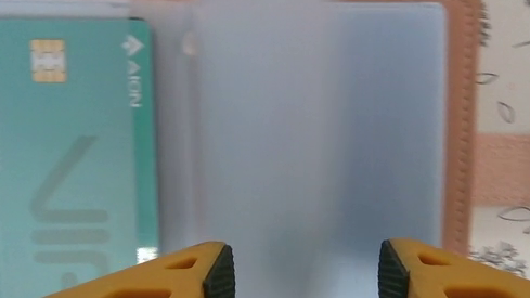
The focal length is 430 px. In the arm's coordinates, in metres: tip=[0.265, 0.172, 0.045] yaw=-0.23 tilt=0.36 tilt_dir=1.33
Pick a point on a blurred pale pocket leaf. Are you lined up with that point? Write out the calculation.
Blurred pale pocket leaf: at (266, 129)
Spot straight below the gripper: (306, 213)
Offset right in the picture ≈ -0.011 m
Offset up in the picture ≈ 0.025 m
Picture right, in the arm's axes = (cos(yaw), sin(yaw)) = (cos(-0.23), sin(-0.23)) = (0.974, -0.228)
Picture up, in the arm's axes = (-sin(yaw), cos(yaw)) = (0.228, 0.974)
Move = offset right × picture right + offset up × picture up = -0.011 × (0.974, -0.228) + 0.025 × (0.228, 0.974) = (-0.005, 0.027) m
Goal = tip + move = (0.265, 0.172) + (-0.005, 0.027) = (0.260, 0.199) m
Distance to move = √((-0.005)² + 0.027²) = 0.027 m
Lined up (within 0.02 m)? 0.027 ≥ 0.02, so no
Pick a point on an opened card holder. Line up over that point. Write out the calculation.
Opened card holder: at (461, 118)
Spot straight below the gripper: (306, 213)
Offset right in the picture ≈ 0.046 m
Offset up in the picture ≈ 0.027 m
Picture right, in the arm's axes = (cos(yaw), sin(yaw)) = (cos(-0.23), sin(-0.23)) = (0.974, -0.228)
Picture up, in the arm's axes = (-sin(yaw), cos(yaw)) = (0.228, 0.974)
Move = offset right × picture right + offset up × picture up = 0.046 × (0.974, -0.228) + 0.027 × (0.228, 0.974) = (0.051, 0.016) m
Goal = tip + move = (0.265, 0.172) + (0.051, 0.016) = (0.316, 0.188) m
Distance to move = √(0.051² + 0.016²) = 0.053 m
Lined up before moving (within 0.02 m)? 0.053 ≥ 0.02, so no
